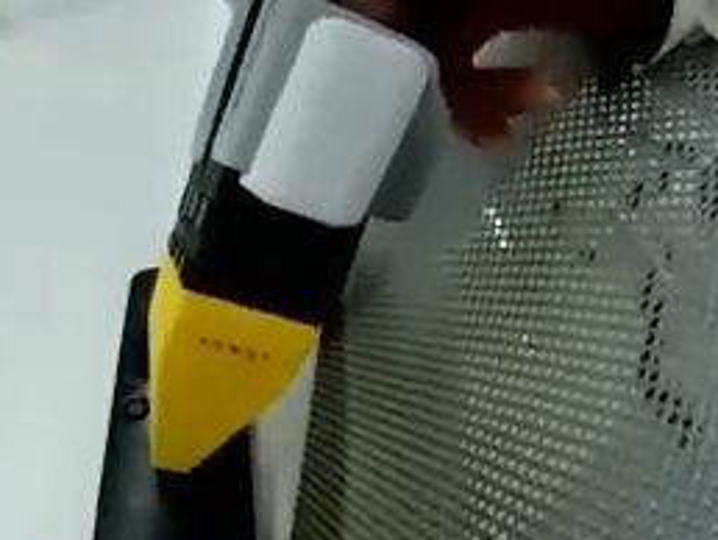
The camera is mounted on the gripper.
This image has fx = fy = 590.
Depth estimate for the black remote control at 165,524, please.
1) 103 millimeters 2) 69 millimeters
1
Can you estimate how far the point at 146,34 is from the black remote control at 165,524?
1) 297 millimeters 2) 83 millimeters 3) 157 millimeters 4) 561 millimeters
4
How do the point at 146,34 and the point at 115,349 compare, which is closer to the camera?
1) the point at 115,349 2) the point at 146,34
1
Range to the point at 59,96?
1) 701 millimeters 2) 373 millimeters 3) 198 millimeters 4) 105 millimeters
2
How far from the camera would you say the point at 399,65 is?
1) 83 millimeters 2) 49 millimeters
1
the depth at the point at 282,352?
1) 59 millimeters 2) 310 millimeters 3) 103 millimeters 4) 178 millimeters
3
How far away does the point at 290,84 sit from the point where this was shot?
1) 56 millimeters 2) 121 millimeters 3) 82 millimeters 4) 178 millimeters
3
